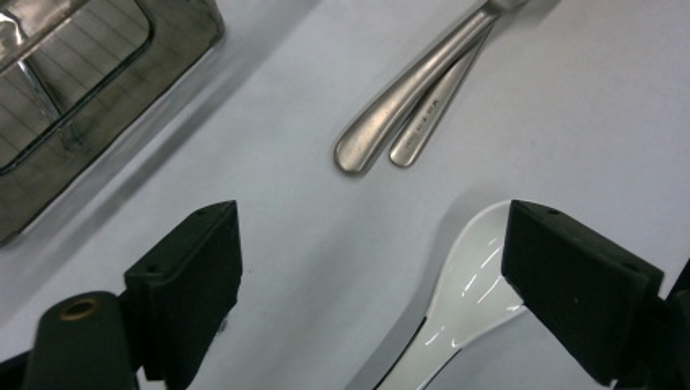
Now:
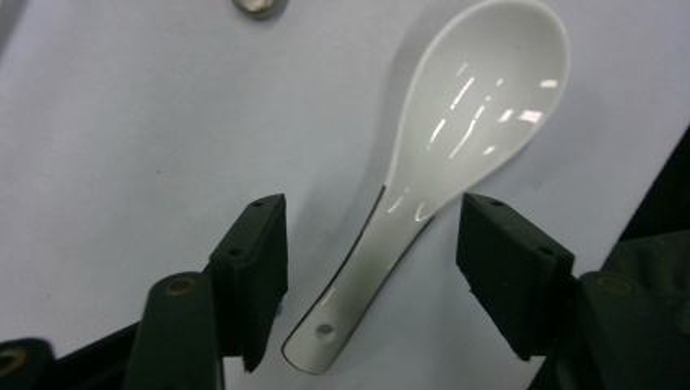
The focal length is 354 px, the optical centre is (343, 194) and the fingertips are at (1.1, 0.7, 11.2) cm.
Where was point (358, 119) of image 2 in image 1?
[410, 260]
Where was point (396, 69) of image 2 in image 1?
[443, 228]
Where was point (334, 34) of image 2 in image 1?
[400, 195]
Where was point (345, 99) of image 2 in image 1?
[402, 243]
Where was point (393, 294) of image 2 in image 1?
out of view
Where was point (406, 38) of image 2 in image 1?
[451, 207]
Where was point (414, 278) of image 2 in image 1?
out of view
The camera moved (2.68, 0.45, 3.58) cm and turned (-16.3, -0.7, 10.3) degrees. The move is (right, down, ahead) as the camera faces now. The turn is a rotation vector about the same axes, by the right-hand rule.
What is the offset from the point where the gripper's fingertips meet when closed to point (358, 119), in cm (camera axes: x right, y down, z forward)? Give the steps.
Same point in image 1: (410, 260)
Lens distortion: small
Without the rotation = (410, 260) rotated by (16.3, 0.7, -10.3) degrees = (416, 146)
Shift in x = 416 - 358 = 58 px
Pixels from centre = 416 - 343 = 73 px
Depth = (focal length * move right - pixels from centre * move ahead) / shift = (354 * 2.68 - 73 * 3.58) / 58 = (948.72 - 261.34) / 58 = 687.38 / 58 = 11.9 cm
Right of the camera = (x - centre x) * depth / focal length = (358 - 343) * 11.9 / 354 = 0.5 cm
Down from the camera = (y - centre y) * depth / focal length = (119 - 194) * 11.9 / 354 = -2.5 cm
From the fingertips = (right, down, depth) - fingertips = (0.5, -2.5, 11.9) - (1.1, 0.7, 11.2) = (-0.6, -3.2, 0.7) cm
Is that point where the fingertips would close? no
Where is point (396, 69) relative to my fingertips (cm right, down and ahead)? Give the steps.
Same point in image 1: (443, 228)
Lens distortion: small
Without the rotation = (443, 228) rotated by (16.3, 0.7, -10.3) degrees = (445, 107)
Shift in x = 445 - 396 = 49 px
Pixels from centre = 445 - 343 = 102 px
Depth = (focal length * move right - pixels from centre * move ahead) / shift = (354 * 2.68 - 102 * 3.58) / 49 = (948.72 - 365.16) / 49 = 583.56 / 49 = 11.9 cm
Right of the camera = (x - centre x) * depth / focal length = (396 - 343) * 11.9 / 354 = 1.8 cm
Down from the camera = (y - centre y) * depth / focal length = (69 - 194) * 11.9 / 354 = -4.2 cm
From the fingertips = (right, down, depth) - fingertips = (1.8, -4.2, 11.9) - (1.1, 0.7, 11.2) = (0.7, -4.9, 0.7) cm
Is that point where the fingertips would close? no
